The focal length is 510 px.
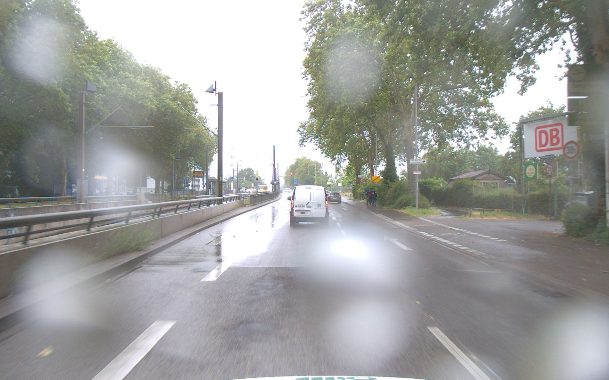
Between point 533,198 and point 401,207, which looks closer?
point 533,198

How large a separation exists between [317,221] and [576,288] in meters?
14.1

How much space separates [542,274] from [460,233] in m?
9.75

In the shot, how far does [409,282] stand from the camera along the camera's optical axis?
8.75m

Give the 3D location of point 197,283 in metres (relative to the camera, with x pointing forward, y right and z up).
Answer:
(8.30, -1.81, -1.50)

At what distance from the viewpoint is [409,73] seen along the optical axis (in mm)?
25387

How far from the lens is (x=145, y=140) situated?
69026 millimetres

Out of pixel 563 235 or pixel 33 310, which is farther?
pixel 563 235

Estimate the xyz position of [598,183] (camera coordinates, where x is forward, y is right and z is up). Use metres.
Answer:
(15.91, 8.99, 0.11)

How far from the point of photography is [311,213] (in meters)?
21.8

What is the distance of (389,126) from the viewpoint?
5071 centimetres

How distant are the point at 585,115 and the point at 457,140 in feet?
104

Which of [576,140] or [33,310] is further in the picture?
[576,140]

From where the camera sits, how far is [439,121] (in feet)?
143

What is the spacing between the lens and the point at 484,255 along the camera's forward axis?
1314 cm

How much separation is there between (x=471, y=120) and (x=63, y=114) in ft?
121

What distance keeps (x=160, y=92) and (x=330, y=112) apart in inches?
1272

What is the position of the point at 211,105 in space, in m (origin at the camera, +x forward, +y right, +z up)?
(29.74, -5.68, 4.51)

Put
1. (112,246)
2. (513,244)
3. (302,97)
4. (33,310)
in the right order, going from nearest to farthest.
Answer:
(33,310) → (112,246) → (513,244) → (302,97)

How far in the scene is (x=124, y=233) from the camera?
1103 cm

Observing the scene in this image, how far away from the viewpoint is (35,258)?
7.18 meters

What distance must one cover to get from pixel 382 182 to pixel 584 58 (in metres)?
35.2

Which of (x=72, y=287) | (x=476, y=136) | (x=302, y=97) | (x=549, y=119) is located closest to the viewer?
(x=72, y=287)
